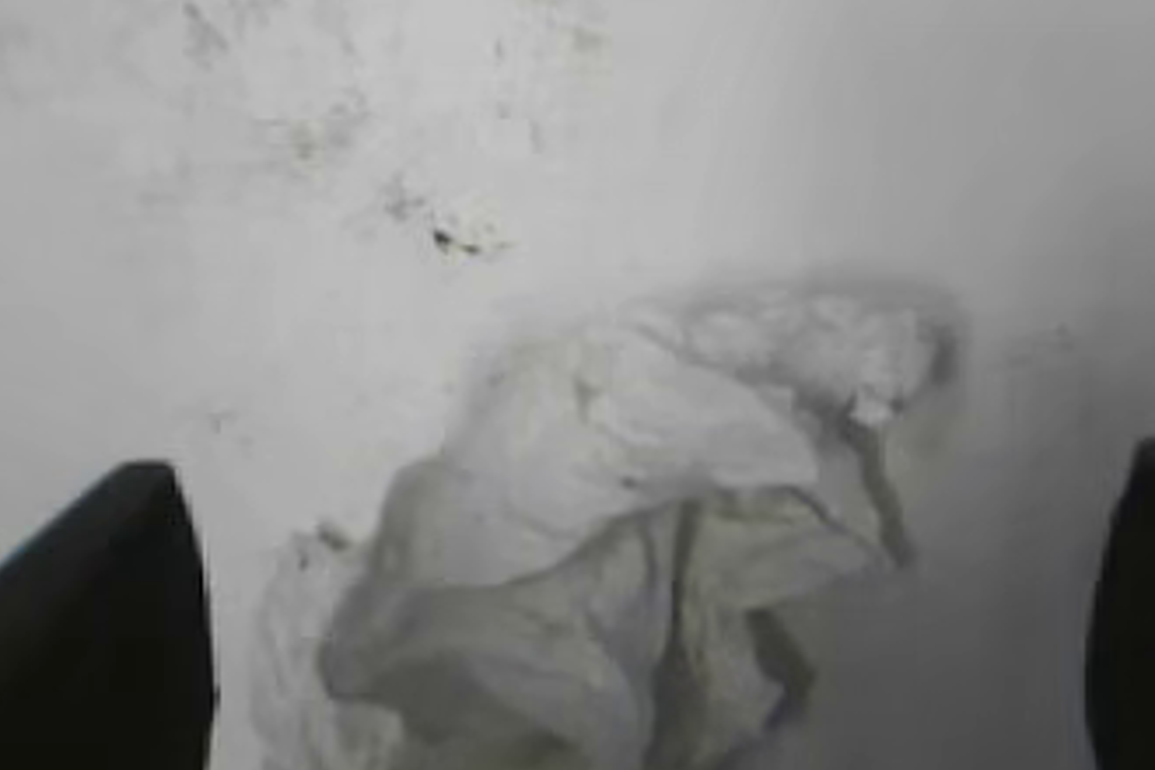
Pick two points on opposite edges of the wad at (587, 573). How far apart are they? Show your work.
Actual span ~ 4.3 cm
Edge pixels: (457, 428), (744, 748)
Apparent span = sqrt((744 - 457)**2 + (748 - 428)**2) = 430 px
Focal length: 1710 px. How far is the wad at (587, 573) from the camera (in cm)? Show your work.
Distance = focal length * actual span / apparent span = 1710 * 4.3 / 430 = 17.1 cm
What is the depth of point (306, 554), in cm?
17.2
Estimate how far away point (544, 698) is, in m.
0.161
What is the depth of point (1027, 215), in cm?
17.8
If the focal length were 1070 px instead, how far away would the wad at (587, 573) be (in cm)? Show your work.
Distance = focal length * actual span / apparent span = 1070 * 4.3 / 430 = 10.7 cm
